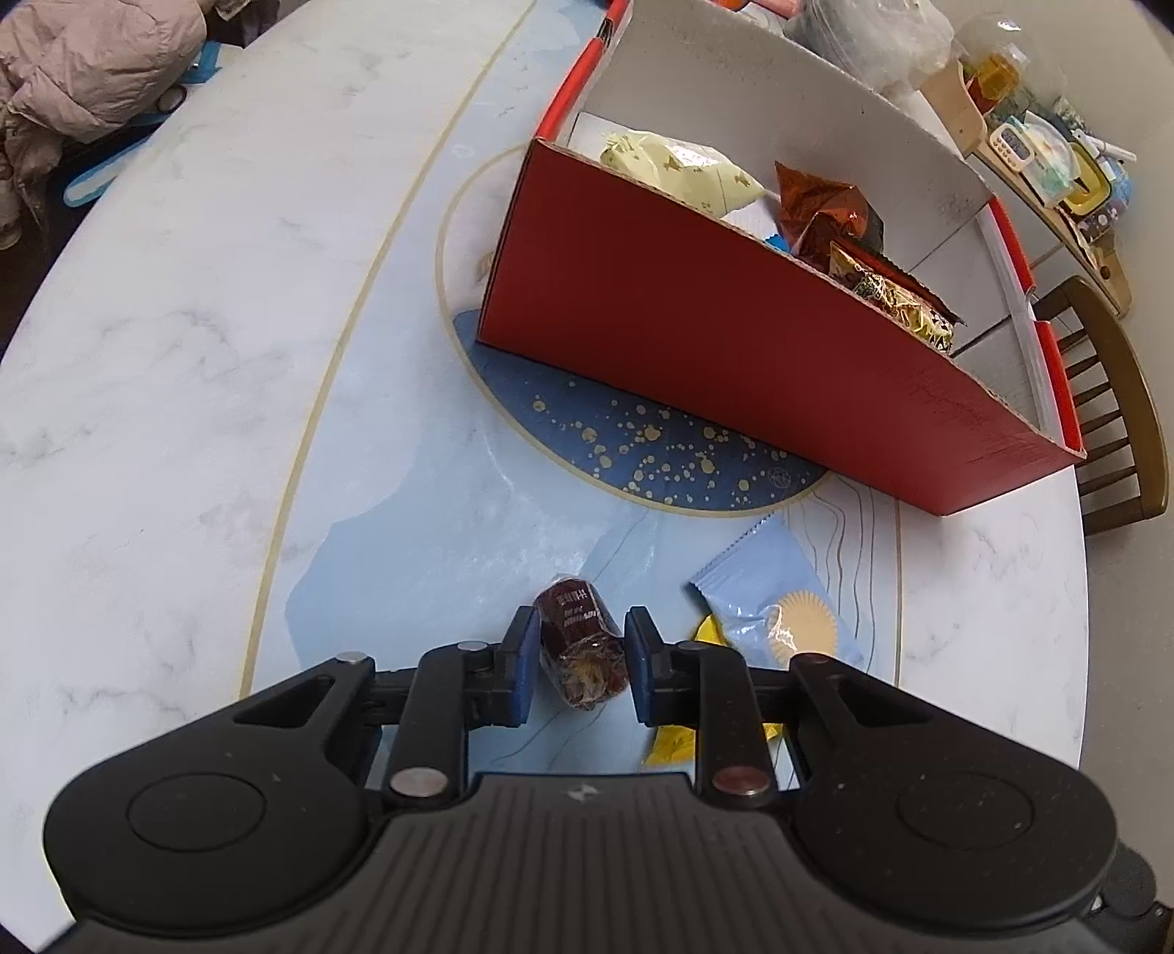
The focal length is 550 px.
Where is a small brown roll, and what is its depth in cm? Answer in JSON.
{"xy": [580, 654], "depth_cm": 14.7}
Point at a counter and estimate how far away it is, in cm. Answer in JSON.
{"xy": [184, 382], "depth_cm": 17.9}
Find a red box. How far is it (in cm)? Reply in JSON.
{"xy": [734, 368], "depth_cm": 19.8}
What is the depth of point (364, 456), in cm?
19.5
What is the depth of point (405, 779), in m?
0.06
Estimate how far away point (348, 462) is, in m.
0.19
